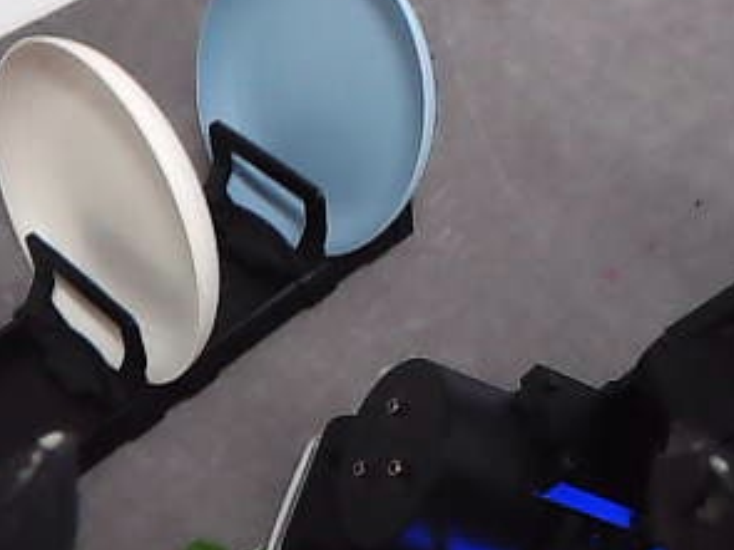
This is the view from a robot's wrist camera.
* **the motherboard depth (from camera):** no motherboard visible
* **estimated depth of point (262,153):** 27.8 inches
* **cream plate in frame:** yes
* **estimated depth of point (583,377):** 26.2 inches
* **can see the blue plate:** yes
